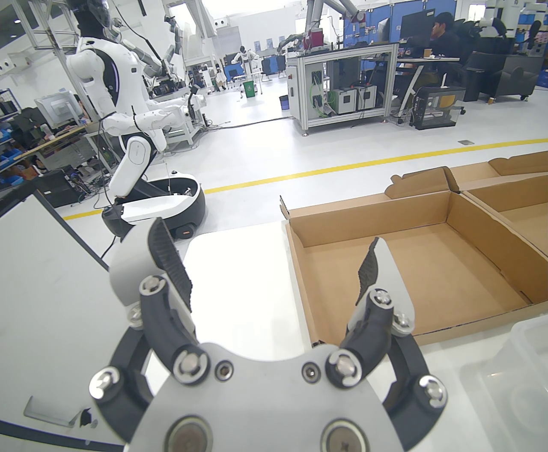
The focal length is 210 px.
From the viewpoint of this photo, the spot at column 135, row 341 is 8 cm away.
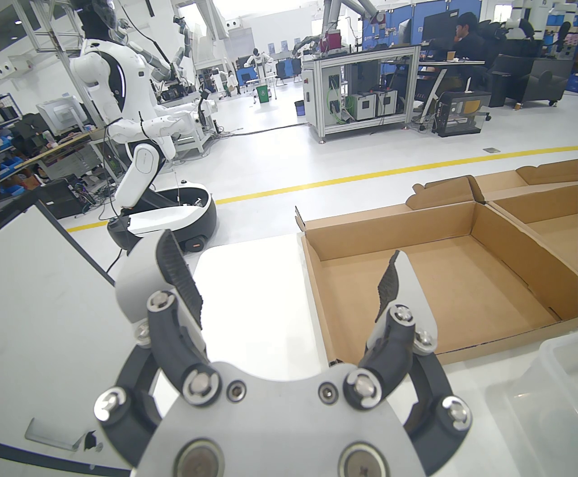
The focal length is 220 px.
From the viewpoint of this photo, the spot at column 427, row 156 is 210 cm away.
